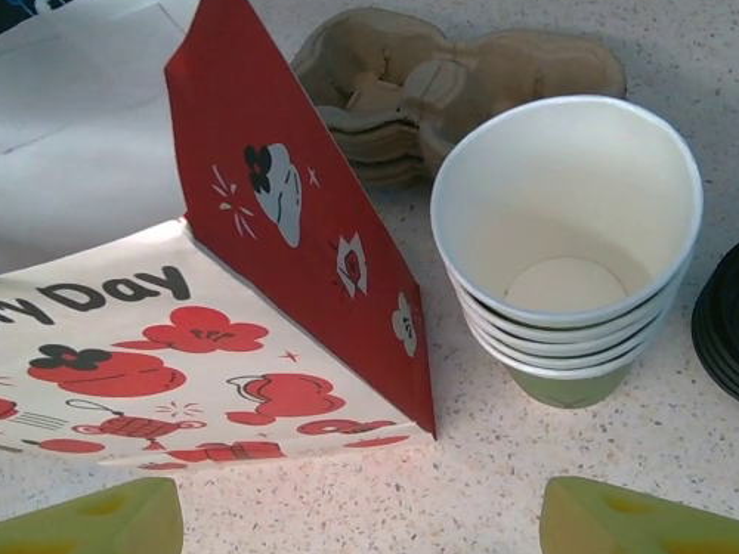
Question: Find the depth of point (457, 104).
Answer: roughly 355 millimeters

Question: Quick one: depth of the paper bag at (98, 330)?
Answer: roughly 175 millimeters

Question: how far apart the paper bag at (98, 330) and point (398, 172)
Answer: roughly 256 millimeters

